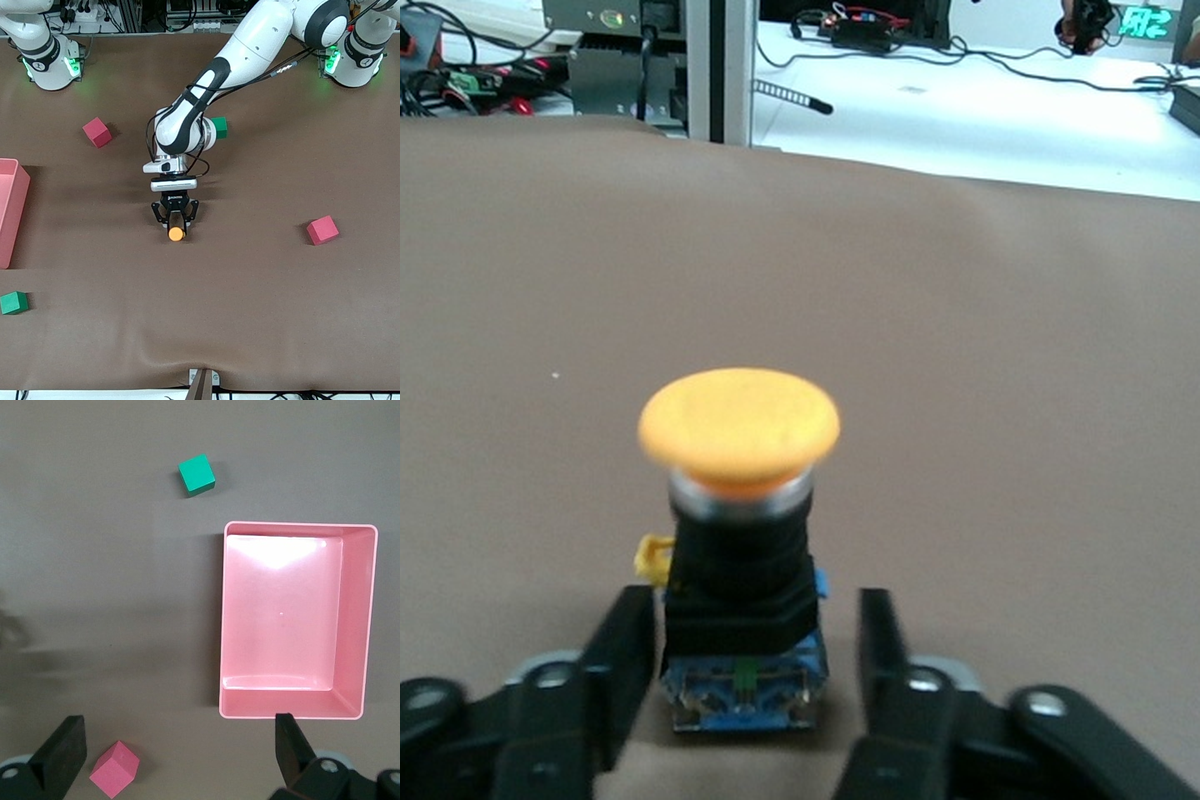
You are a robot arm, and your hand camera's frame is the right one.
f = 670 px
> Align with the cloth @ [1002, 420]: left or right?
Going by the photo, right.
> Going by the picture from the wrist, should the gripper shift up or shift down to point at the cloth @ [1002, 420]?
Move up in the image.
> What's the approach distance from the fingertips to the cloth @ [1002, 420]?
I'd say 0.100 metres.
